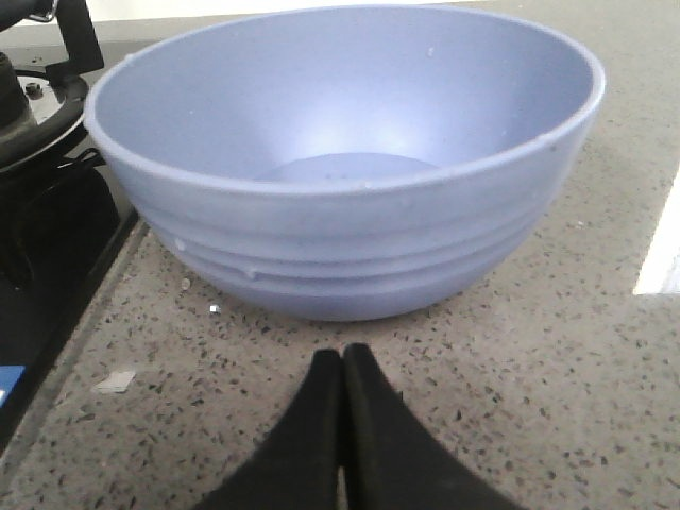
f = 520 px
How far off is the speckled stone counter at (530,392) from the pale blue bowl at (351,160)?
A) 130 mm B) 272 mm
A) 130 mm
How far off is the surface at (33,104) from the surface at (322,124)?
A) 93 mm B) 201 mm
B) 201 mm
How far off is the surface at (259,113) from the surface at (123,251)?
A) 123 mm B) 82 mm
B) 82 mm
